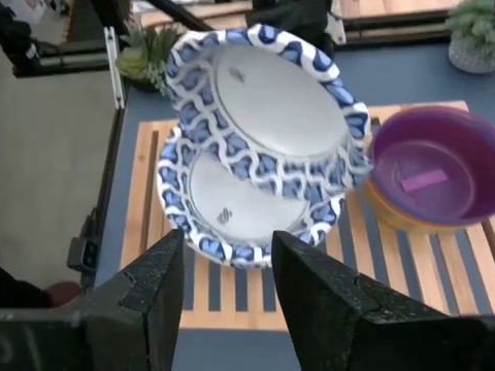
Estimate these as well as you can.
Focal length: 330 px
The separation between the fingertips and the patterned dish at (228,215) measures 24cm.
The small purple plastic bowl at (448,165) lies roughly 32cm from the fingertips.
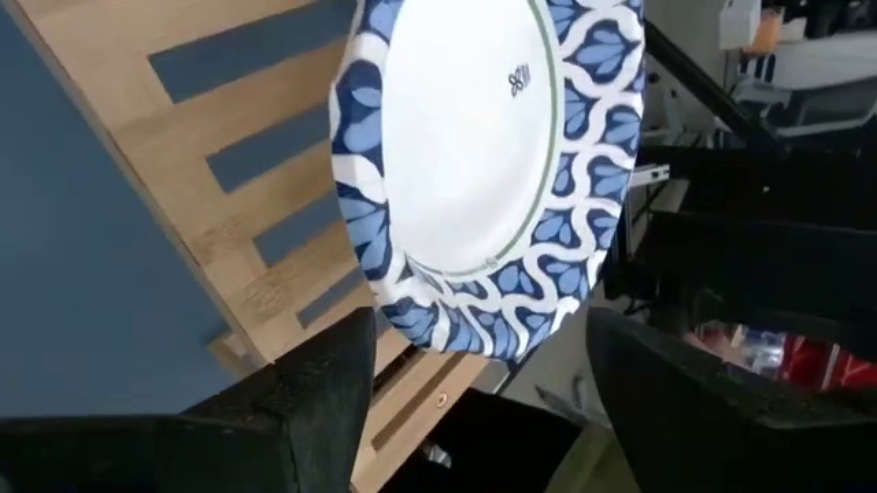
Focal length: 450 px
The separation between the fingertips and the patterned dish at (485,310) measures 7cm.
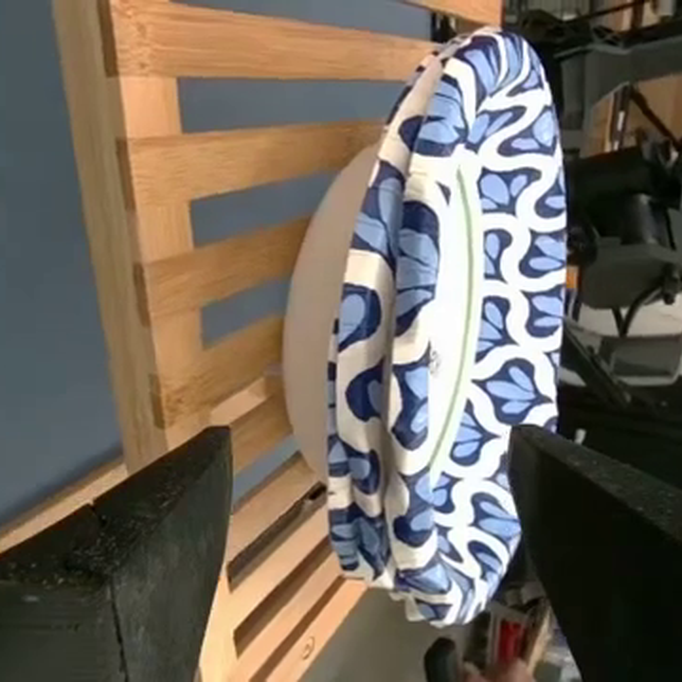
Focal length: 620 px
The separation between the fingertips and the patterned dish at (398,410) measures 4cm.
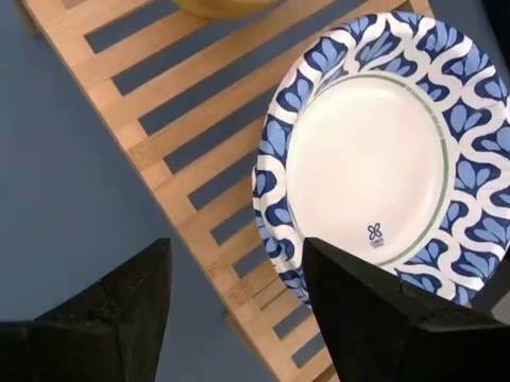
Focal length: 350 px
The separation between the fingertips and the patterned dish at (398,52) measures 18cm.
